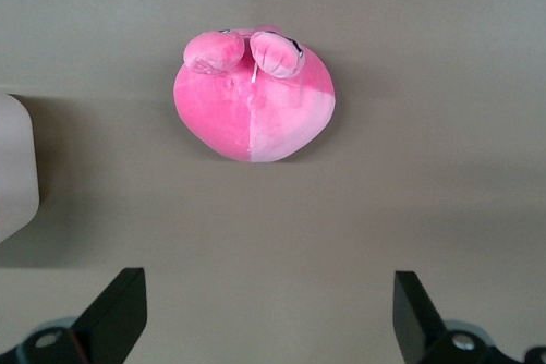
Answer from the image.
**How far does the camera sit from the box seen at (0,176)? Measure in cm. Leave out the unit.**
50.6

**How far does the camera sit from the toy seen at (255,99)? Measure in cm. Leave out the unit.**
43.3

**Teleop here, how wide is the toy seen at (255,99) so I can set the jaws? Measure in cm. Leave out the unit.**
18.8

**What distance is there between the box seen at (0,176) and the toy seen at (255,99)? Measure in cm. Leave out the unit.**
33.8

